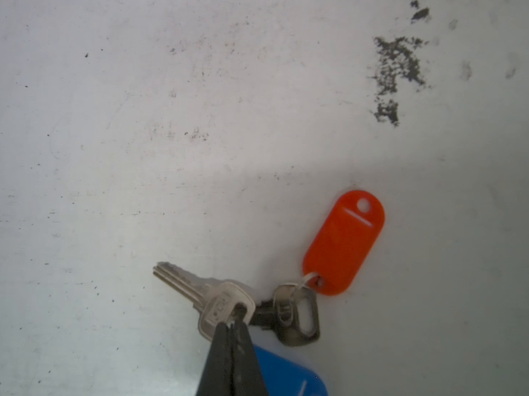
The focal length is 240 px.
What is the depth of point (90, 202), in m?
0.141
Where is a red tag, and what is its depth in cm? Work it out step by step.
Location: (349, 232)
Opposite edges: (315, 290), (371, 195)
Span in the image = sqrt((371 - 315)^2 + (290 - 195)^2) = 110 px
Actual span ≈ 4.9 cm
Depth = focal length * actual span / span in the image = 240 * 4.9 / 110 = 10.7 cm
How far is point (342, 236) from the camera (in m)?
0.111
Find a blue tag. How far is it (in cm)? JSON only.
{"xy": [296, 388], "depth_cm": 9.9}
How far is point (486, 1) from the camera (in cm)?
12.3
